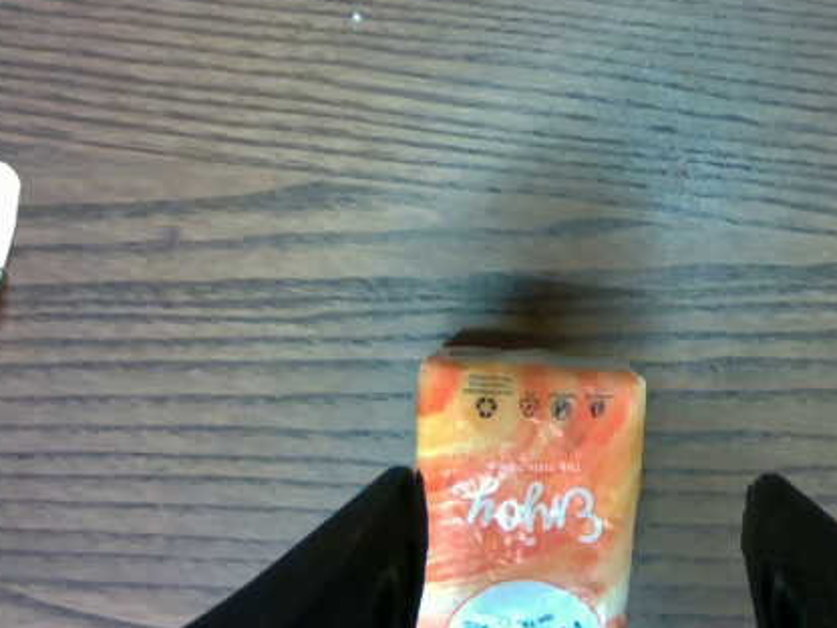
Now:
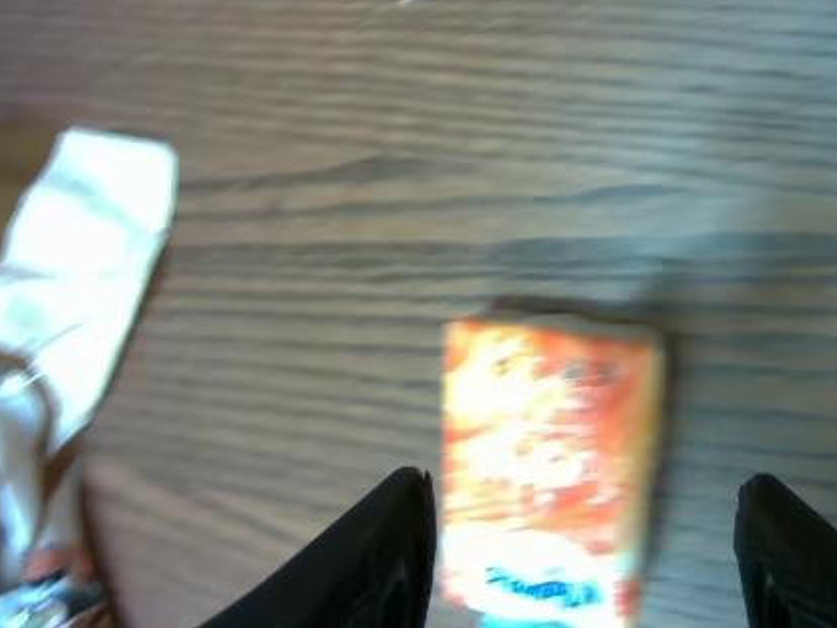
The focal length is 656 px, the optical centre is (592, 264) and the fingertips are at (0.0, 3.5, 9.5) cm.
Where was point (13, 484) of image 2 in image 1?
out of view
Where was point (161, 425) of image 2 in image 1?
out of view
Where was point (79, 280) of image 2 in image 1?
out of view
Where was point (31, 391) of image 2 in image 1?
out of view
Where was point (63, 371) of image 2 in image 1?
out of view
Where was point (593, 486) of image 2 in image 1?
[583, 523]
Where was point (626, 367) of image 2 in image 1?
[615, 399]
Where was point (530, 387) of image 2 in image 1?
[516, 426]
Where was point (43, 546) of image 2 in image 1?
out of view
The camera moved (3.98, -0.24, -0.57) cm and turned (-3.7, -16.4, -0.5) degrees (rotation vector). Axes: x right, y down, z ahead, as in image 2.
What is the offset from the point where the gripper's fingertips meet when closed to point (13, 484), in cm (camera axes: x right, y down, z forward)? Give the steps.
Same point in image 1: out of view, so can't triangulate
Estimated depth ~ 21.6 cm
Right of the camera ~ -19.3 cm
Down from the camera ~ 7.3 cm
From the fingertips = (right, down, depth) - fingertips = (-19.3, 7.3, 21.6) - (0.0, 3.5, 9.5) = (-19.3, 3.8, 12.1) cm
Between the fingers? no
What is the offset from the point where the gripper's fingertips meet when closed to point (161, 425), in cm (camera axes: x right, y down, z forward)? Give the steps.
Same point in image 1: out of view, so can't triangulate
Estimated depth ~ 22.5 cm
Right of the camera = (x - centre x) * depth / focal length = (161 - 592) * 22.5 / 656 = -14.8 cm
Down from the camera = (y - centre y) * depth / focal length = (425 - 264) * 22.5 / 656 = 5.5 cm
From the fingertips = (right, down, depth) - fingertips = (-14.8, 5.5, 22.5) - (0.0, 3.5, 9.5) = (-14.8, 2.0, 13.0) cm
Between the fingers? no
